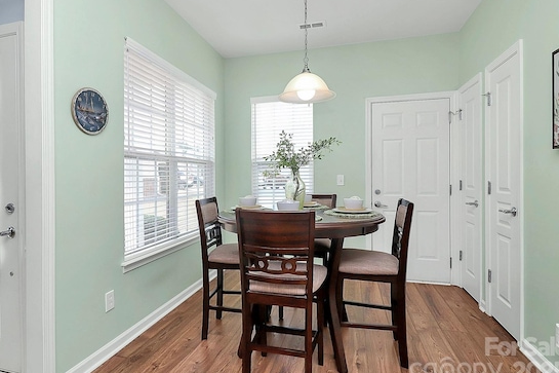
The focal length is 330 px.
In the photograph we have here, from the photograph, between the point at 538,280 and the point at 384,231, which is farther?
the point at 384,231

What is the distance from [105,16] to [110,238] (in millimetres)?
1480

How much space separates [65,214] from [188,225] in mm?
1585

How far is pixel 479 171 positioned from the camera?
10.1 ft

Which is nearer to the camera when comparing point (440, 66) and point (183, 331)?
point (183, 331)

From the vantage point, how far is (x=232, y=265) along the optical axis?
7.53 ft

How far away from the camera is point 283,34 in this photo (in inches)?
140

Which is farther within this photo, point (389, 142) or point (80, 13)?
point (389, 142)

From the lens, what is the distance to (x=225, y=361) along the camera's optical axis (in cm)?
213

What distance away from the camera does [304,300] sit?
173 centimetres

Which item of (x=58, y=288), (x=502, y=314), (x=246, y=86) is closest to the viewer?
(x=58, y=288)

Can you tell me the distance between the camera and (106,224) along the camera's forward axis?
2129 mm

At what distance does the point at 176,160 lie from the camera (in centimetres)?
310

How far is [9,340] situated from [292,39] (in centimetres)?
362

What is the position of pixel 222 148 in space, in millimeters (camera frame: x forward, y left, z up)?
(4170, 748, 493)

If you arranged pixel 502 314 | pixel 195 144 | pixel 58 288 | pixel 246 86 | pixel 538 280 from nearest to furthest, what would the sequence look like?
pixel 58 288 < pixel 538 280 < pixel 502 314 < pixel 195 144 < pixel 246 86

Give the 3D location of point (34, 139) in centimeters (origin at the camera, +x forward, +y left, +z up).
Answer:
(165, 130, 25)

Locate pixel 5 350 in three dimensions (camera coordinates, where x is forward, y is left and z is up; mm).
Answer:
(1897, 1645, -984)

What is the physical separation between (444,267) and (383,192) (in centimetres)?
104

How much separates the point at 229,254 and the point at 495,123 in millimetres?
2375

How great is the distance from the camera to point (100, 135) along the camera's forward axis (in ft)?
6.80

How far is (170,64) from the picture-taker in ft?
9.52

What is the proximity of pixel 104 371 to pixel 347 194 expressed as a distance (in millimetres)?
2902
